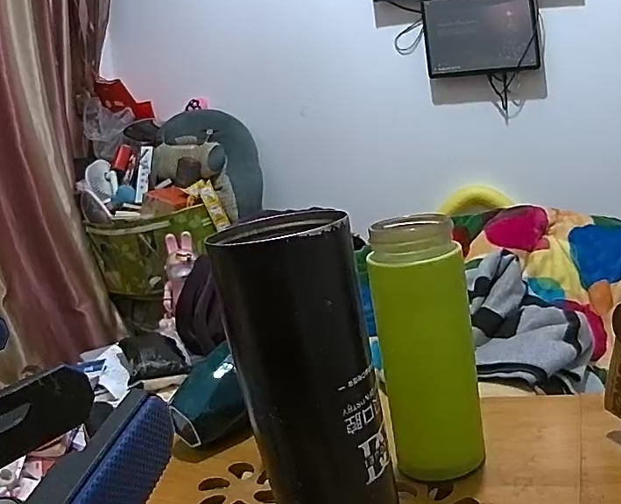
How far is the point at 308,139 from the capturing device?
2.139 m

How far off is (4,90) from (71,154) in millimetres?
486

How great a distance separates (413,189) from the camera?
2.027 m

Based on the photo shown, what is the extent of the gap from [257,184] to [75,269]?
2.650 ft

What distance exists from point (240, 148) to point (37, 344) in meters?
1.118

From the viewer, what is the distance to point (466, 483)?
0.339 metres

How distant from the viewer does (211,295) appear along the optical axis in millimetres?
1061

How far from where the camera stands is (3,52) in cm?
174.2

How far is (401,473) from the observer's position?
36.8cm

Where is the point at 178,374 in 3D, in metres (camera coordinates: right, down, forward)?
(-0.257, 0.232, 0.998)

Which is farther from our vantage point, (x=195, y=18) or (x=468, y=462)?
(x=195, y=18)

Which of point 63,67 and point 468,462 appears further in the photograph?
point 63,67

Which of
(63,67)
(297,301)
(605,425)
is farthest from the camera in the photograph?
(63,67)

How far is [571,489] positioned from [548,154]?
1.698 meters

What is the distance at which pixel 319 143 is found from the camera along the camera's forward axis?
2126 millimetres

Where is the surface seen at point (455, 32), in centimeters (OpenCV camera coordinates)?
(48.8, -76.9, 172.9)

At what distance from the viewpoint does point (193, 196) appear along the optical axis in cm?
203.4

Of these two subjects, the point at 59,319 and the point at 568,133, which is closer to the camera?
the point at 568,133

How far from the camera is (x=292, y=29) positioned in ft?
6.678

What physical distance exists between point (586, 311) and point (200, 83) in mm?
1915

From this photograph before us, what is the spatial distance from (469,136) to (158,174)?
1.232m

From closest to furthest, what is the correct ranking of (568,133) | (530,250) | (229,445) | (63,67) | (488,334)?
1. (229,445)
2. (488,334)
3. (530,250)
4. (568,133)
5. (63,67)

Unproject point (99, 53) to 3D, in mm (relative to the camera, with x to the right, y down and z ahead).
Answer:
(-1041, -932, 2344)
